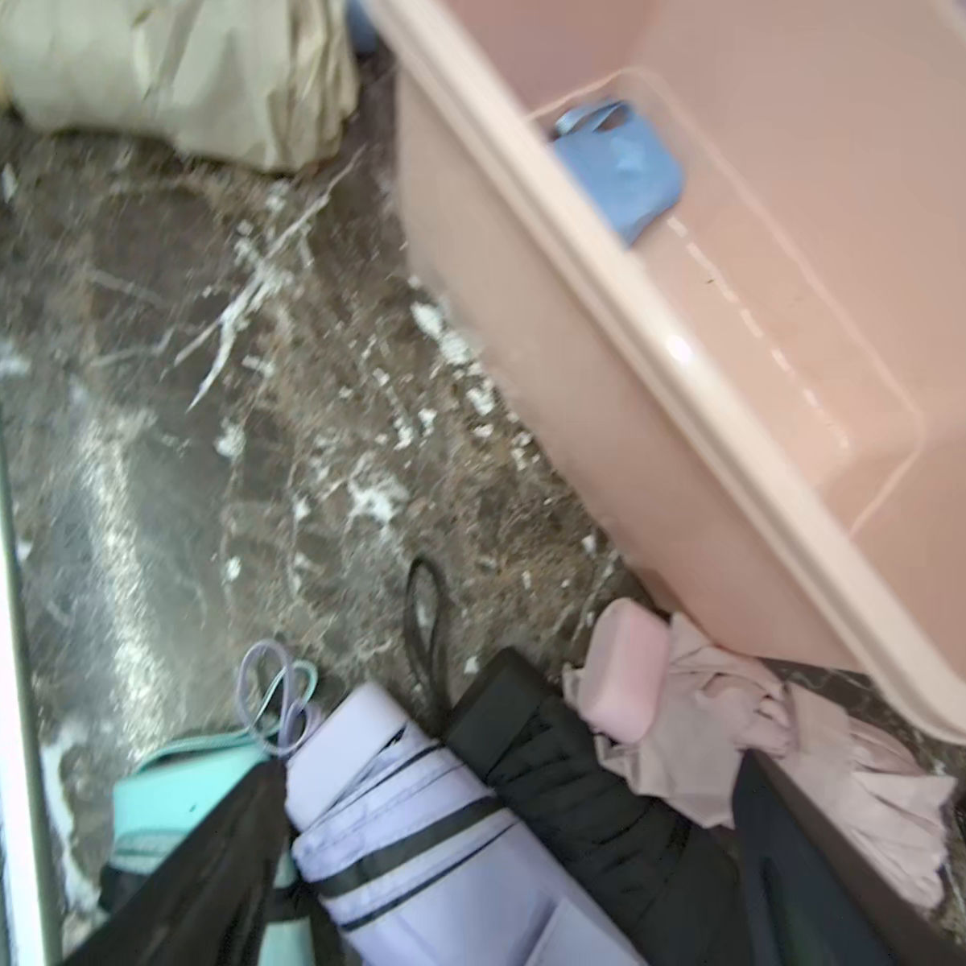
After a horizontal flip of the image, would the lilac umbrella at <410, 803> sit on the left side of the black umbrella at <578, 778>? -> no
Compared with the black umbrella at <578, 778>, which side edge of the frame is the lilac umbrella at <410, 803> closer to, left or right? -> left
